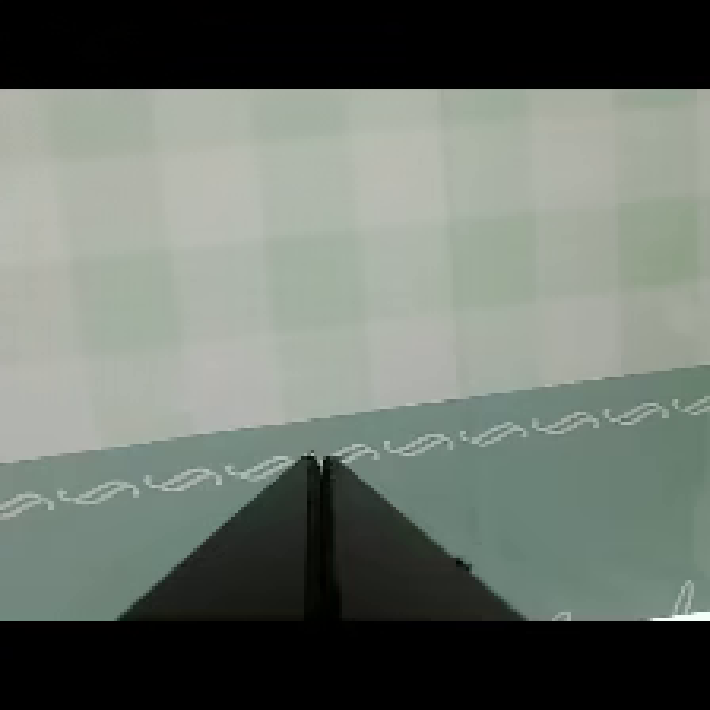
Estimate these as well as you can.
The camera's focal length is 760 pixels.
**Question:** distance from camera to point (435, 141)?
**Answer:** 31.6 centimetres

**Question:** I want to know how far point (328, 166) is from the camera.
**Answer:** 31.1 centimetres

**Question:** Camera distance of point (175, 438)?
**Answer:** 31.8 centimetres

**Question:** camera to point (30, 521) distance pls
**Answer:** 31.4 centimetres

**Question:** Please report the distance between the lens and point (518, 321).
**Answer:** 33.5 centimetres

